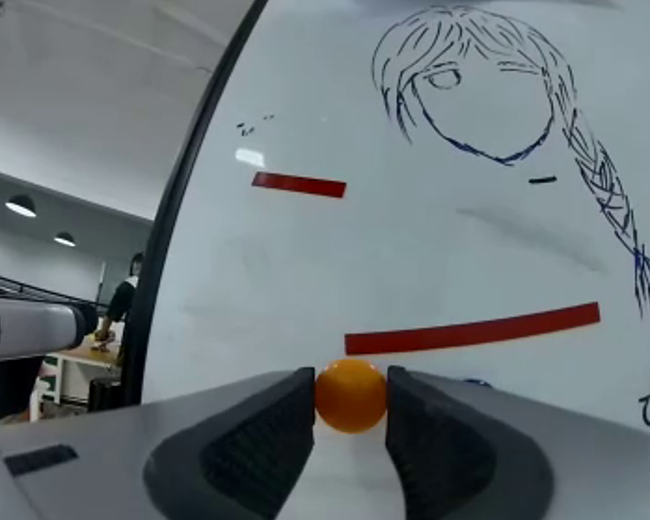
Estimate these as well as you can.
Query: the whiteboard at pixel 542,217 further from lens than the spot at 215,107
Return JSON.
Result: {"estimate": false}
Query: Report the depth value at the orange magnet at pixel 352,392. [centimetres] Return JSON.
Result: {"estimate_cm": 11.1}
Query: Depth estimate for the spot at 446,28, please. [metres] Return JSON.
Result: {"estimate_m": 0.174}
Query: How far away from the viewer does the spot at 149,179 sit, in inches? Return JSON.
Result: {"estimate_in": 127.7}
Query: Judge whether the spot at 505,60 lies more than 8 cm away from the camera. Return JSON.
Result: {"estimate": true}
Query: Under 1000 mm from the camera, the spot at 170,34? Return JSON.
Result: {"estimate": false}
